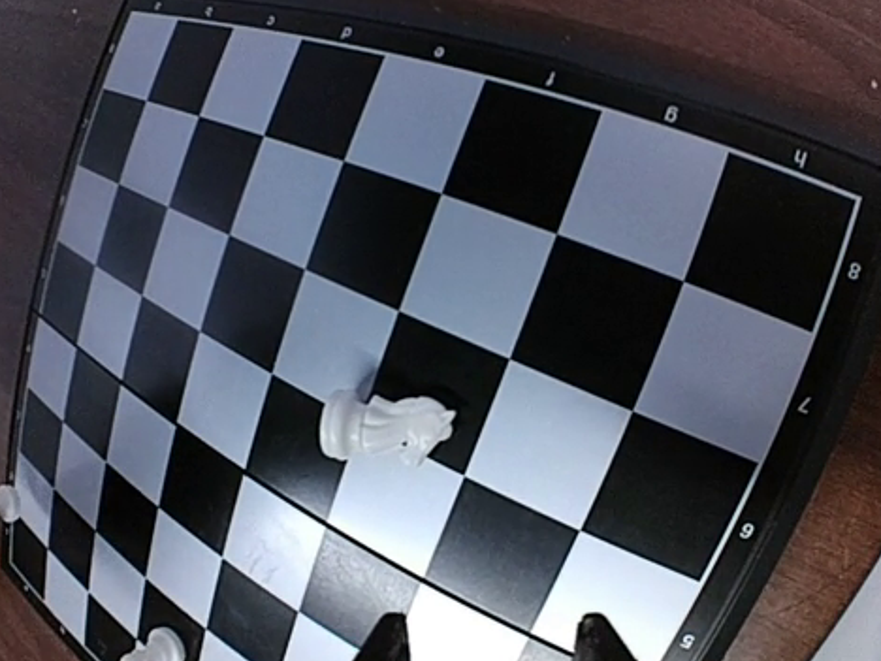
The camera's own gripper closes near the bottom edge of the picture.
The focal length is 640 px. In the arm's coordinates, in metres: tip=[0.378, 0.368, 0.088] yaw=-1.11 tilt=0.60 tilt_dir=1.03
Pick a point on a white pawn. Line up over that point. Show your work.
White pawn: at (164, 652)
Spot straight below the gripper: (574, 548)
Error right in the picture ≈ -0.141 m
Error up in the picture ≈ -0.057 m
Picture right, in the arm's axes = (cos(yaw), sin(yaw)) = (cos(-1.11), sin(-1.11)) = (0.445, -0.896)
Picture up, in the arm's axes = (-sin(yaw), cos(yaw)) = (0.896, 0.445)
Move = error right * picture right + error up * picture up = -0.141 * (0.445, -0.896) + (-0.057) * (0.896, 0.445) = (-0.114, 0.101) m
Target = tip + move = (0.378, 0.368) + (-0.114, 0.101) = (0.264, 0.469) m
Distance to move = sqrt((-0.114)^2 + 0.101^2) = 0.152 m
Lined up to begin with (within 0.02 m)? 0.152 >= 0.02, so no
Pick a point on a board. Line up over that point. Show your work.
Board: at (315, 204)
Spot straight below the gripper: (574, 548)
Error right in the picture ≈ -0.070 m
Error up in the picture ≈ 0.089 m
Picture right, in the arm's axes = (cos(yaw), sin(yaw)) = (cos(-1.11), sin(-1.11)) = (0.445, -0.896)
Picture up, in the arm's axes = (-sin(yaw), cos(yaw)) = (0.896, 0.445)
Move = error right * picture right + error up * picture up = -0.070 * (0.445, -0.896) + 0.089 * (0.896, 0.445) = (0.049, 0.102) m
Target = tip + move = (0.378, 0.368) + (0.049, 0.102) = (0.427, 0.470) m
Distance to move = sqrt(0.049^2 + 0.102^2) = 0.113 m
Lined up to begin with (within 0.02 m)? 0.113 >= 0.02, so no
